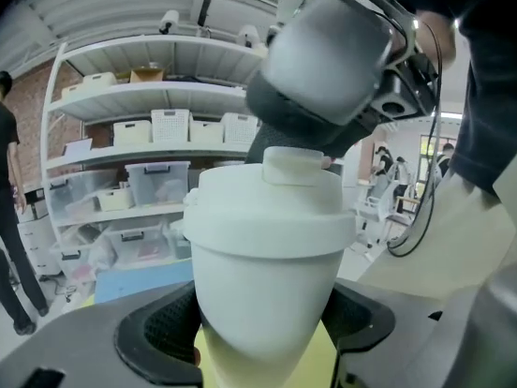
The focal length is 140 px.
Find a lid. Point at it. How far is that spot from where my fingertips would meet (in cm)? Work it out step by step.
Where the fingertips would meet: pixel (267, 276), depth ≈ 11.0 cm
Lid: pixel (282, 206), depth ≈ 6.0 cm
Forward = object depth − fingertip depth = 6.0 − 11.0 = -5.0 cm
Right of the fingertips ≈ 0.2 cm
Down from the fingertips ≈ -5.6 cm
Total distance = √(forward² + right² + down²) = √((-5.0)² + 0.2² + (-5.6)²) = 7.5 cm
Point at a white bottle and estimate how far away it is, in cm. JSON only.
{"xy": [269, 230], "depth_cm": 5.6}
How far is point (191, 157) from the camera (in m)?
1.207
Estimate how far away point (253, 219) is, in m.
0.056
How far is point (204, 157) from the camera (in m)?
1.256
